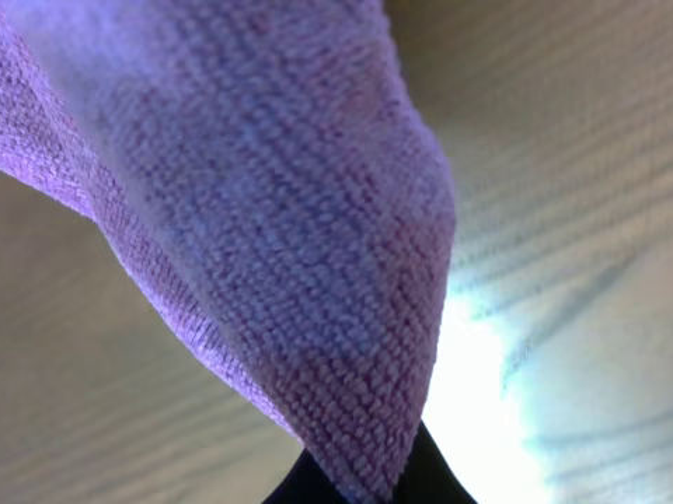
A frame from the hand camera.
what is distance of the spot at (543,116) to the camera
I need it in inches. Approximately 5.6 inches.
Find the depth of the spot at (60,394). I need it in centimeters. It's roughly 18.3 centimeters from the lens.
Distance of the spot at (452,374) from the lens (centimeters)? It's roughly 17.2 centimeters from the lens.
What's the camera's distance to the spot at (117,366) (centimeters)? About 17.8 centimeters from the camera.
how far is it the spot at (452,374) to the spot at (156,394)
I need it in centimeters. Close to 11.5 centimeters.
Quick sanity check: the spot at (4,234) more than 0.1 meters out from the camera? Yes.
